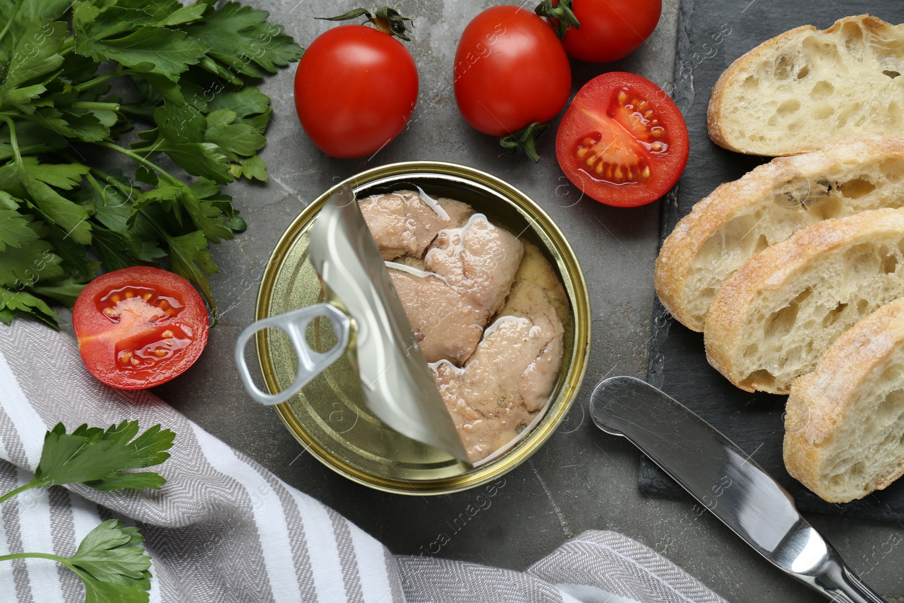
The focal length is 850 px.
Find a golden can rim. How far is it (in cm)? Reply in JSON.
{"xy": [572, 294], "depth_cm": 23.6}
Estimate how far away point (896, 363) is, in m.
0.23
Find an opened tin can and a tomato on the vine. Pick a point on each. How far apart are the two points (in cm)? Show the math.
Opened tin can: pixel (339, 384), depth ~ 23.9 cm
Tomato on the vine: pixel (355, 90), depth ~ 24.5 cm
Gap across the image ~ 8.3 cm
Depth gap = 24.5 - 23.9 = 0.6 cm
Straight-line distance = sqrt(gap across the image**2 + depth gap**2) = sqrt(8.3**2 + 0.6**2) = 8.3 cm
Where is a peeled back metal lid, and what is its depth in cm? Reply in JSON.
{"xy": [379, 328], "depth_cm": 19.2}
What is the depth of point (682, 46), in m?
0.27
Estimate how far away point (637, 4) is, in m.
0.25
